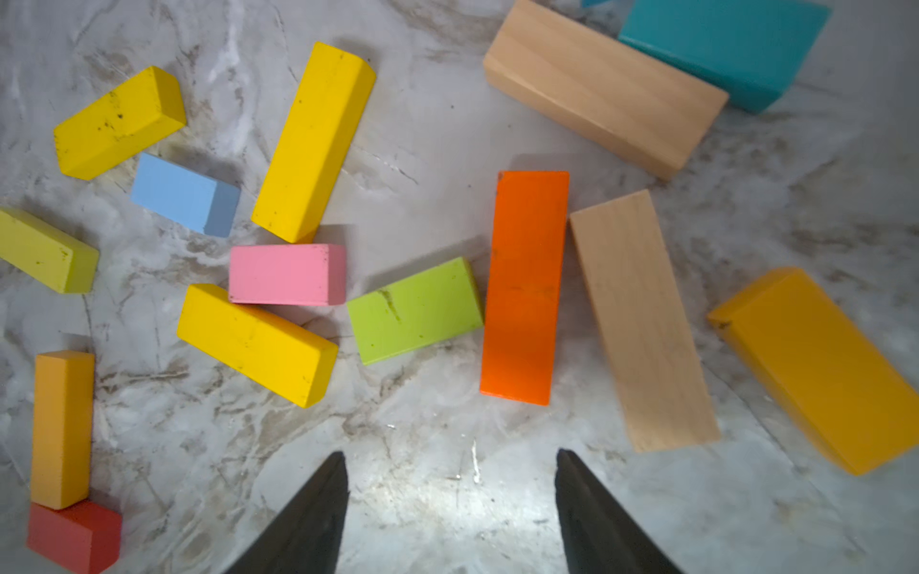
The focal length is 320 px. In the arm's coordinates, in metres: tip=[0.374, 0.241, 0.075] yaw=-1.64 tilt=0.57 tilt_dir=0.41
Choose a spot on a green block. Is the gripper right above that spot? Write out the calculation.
Green block: pixel (422, 309)
Going straight down, the gripper lands at: (489, 407)
Offset right in the picture ≈ -0.027 m
Offset up in the picture ≈ 0.042 m
Picture right, in the arm's axes = (cos(yaw), sin(yaw)) = (cos(-1.64), sin(-1.64)) = (-0.069, -0.998)
Picture up, in the arm's axes = (-sin(yaw), cos(yaw)) = (0.998, -0.069)
Move = offset right × picture right + offset up × picture up = -0.027 × (-0.069, -0.998) + 0.042 × (0.998, -0.069) = (0.044, 0.024) m
Goal = tip + move = (0.374, 0.241) + (0.044, 0.024) = (0.418, 0.265) m
Distance to move = √(0.044² + 0.024²) = 0.050 m
Lined up (within 0.02 m)? 0.050 ≥ 0.02, so no
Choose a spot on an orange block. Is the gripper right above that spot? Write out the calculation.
Orange block: pixel (531, 204)
Going straight down, the gripper lands at: (489, 407)
Offset right in the picture ≈ 0.020 m
Offset up in the picture ≈ 0.083 m
Picture right, in the arm's axes = (cos(yaw), sin(yaw)) = (cos(-1.64), sin(-1.64)) = (-0.069, -0.998)
Picture up, in the arm's axes = (-sin(yaw), cos(yaw)) = (0.998, -0.069)
Move = offset right × picture right + offset up × picture up = 0.020 × (-0.069, -0.998) + 0.083 × (0.998, -0.069) = (0.081, -0.026) m
Goal = tip + move = (0.374, 0.241) + (0.081, -0.026) = (0.455, 0.215) m
Distance to move = √(0.081² + (-0.026)²) = 0.085 m
Lined up (within 0.02 m)? 0.085 ≥ 0.02, so no
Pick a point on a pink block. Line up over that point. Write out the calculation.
Pink block: pixel (275, 273)
Going straight down, the gripper lands at: (489, 407)
Offset right in the picture ≈ -0.104 m
Offset up in the picture ≈ 0.057 m
Picture right, in the arm's axes = (cos(yaw), sin(yaw)) = (cos(-1.64), sin(-1.64)) = (-0.069, -0.998)
Picture up, in the arm's axes = (-sin(yaw), cos(yaw)) = (0.998, -0.069)
Move = offset right × picture right + offset up × picture up = -0.104 × (-0.069, -0.998) + 0.057 × (0.998, -0.069) = (0.064, 0.100) m
Goal = tip + move = (0.374, 0.241) + (0.064, 0.100) = (0.438, 0.341) m
Distance to move = √(0.064² + 0.100²) = 0.119 m
Lined up already (within 0.02 m)? 0.119 ≥ 0.02, so no
